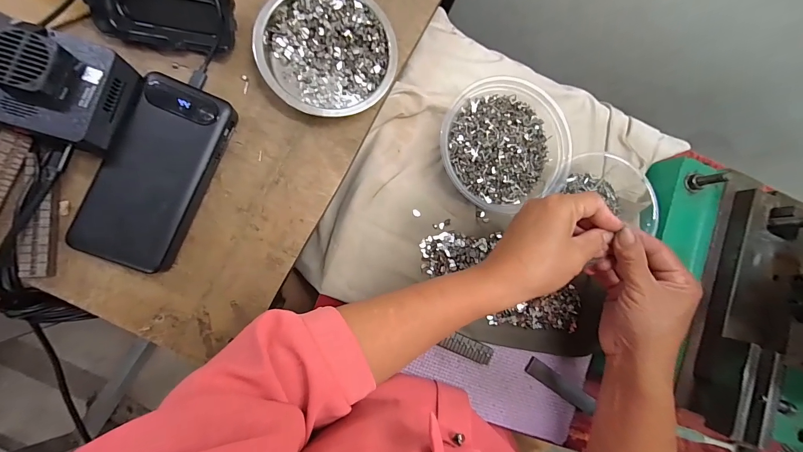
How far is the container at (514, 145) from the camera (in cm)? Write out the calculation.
Edge pixels: (505, 76), (506, 215)
Physical span: about 14.3 cm
Span in pixels = sqrt((506 - 505)^2 + (215 - 76)^2) = 139 px
Focal length: about 340 px
Distance = focal length * physical span / span in pixels = 340 * 14.3 / 139 = 35.0 cm
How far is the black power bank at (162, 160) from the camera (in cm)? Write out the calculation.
Edge pixels: (192, 88), (113, 263)
Physical span: about 15.7 cm
Span in pixels = sqrt((192 - 113)^2 + (263 - 88)^2) = 192 px
Distance = focal length * physical span / span in pixels = 340 * 15.7 / 192 = 27.8 cm
